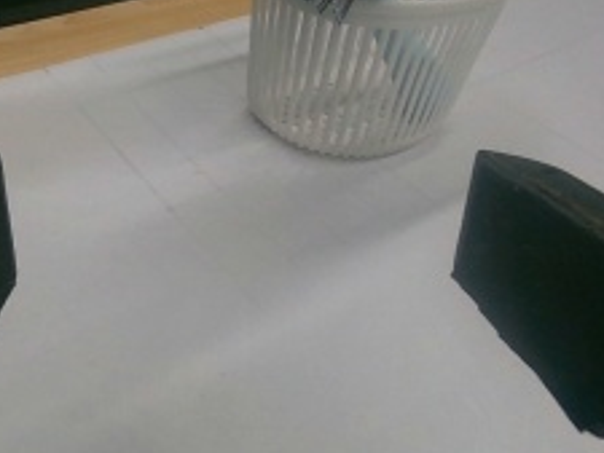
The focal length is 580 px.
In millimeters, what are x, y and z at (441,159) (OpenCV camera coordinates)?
(78, -39, 351)

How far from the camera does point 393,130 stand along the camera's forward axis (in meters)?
0.326

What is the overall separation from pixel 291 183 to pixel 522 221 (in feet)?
0.723

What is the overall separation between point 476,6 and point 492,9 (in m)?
0.017

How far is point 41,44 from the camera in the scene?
0.403 meters

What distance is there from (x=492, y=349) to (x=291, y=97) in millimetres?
155

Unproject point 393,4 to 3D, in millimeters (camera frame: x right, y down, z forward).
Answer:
(39, -97, 262)

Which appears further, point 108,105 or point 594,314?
point 108,105

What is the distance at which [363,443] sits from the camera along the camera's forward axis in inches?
8.48

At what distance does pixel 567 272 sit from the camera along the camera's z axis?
8.8cm

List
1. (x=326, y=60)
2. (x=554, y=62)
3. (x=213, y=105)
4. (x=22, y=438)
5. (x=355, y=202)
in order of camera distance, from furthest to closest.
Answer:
(x=554, y=62)
(x=213, y=105)
(x=355, y=202)
(x=326, y=60)
(x=22, y=438)

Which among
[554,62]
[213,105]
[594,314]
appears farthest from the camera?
[554,62]

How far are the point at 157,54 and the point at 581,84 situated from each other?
30.0 centimetres

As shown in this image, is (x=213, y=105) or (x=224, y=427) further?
(x=213, y=105)

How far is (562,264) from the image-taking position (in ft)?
0.291

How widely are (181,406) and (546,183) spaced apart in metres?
0.158

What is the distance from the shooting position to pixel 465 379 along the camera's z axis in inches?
9.66

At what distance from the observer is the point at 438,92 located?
321mm

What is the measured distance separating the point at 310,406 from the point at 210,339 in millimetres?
46

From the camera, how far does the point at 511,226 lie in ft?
0.320

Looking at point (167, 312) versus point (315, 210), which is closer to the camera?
point (167, 312)

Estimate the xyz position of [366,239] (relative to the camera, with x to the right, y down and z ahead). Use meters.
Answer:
(0.030, 0.006, 0.291)

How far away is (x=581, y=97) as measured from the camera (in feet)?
1.425
